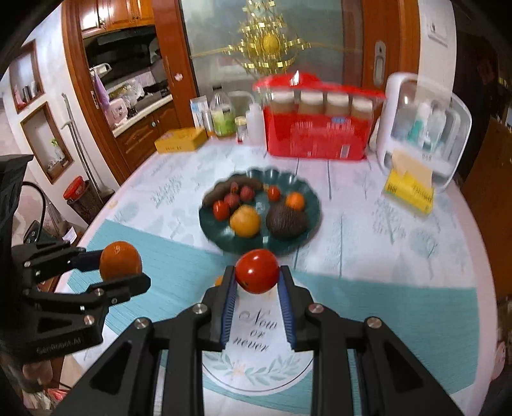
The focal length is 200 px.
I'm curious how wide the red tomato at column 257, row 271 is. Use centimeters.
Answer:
2.5 centimetres
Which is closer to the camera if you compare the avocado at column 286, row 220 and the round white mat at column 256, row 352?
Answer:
the round white mat
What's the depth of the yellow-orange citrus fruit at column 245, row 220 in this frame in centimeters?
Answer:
33.0 centimetres
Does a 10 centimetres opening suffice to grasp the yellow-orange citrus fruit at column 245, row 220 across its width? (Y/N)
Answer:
Y
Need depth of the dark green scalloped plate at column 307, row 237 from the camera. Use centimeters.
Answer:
35.6 centimetres
